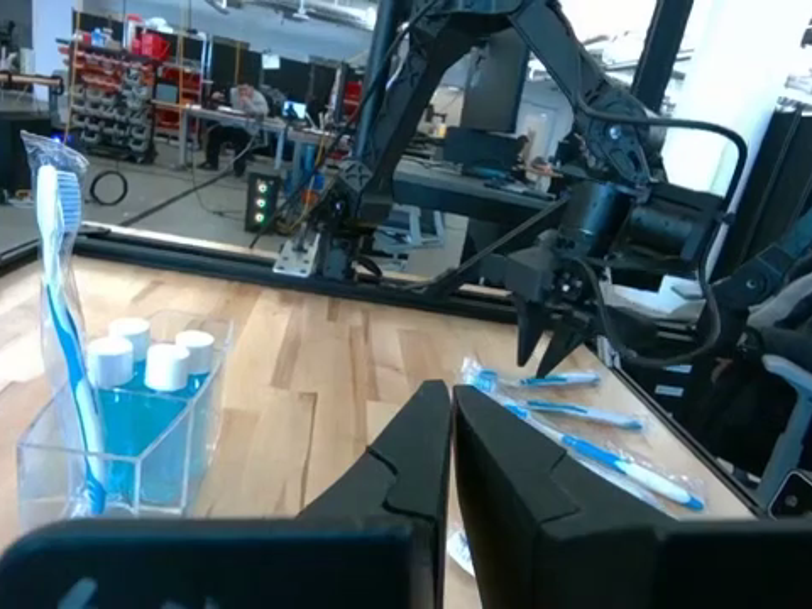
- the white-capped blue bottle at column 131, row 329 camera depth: 32.9 cm
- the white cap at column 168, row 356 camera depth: 32.1 cm
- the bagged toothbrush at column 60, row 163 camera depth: 24.6 cm
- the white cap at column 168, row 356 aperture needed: 2.4 cm
